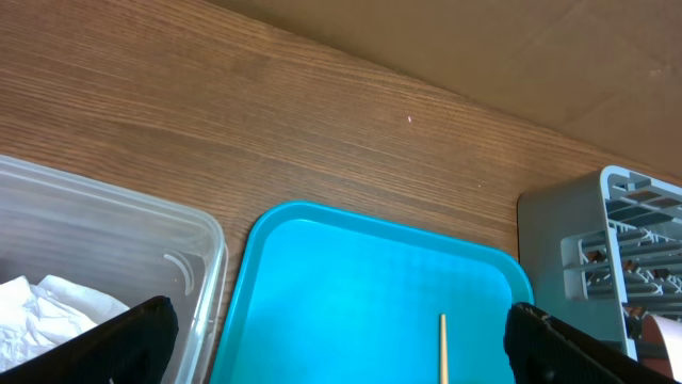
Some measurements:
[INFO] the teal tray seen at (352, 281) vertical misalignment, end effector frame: down 149 millimeters
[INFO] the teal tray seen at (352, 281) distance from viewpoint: 332 millimeters
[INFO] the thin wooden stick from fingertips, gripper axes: right 102 millimeters, down 195 millimeters, forward 179 millimeters
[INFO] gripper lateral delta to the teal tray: right 10 millimeters
